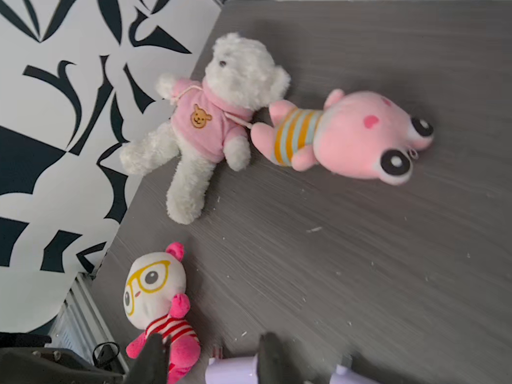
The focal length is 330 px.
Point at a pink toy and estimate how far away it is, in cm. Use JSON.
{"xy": [364, 138], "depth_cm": 35.7}
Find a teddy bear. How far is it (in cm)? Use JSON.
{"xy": [244, 81], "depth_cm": 51.9}
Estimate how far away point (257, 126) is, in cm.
47.1
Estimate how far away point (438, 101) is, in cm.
40.1
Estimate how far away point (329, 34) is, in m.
0.542
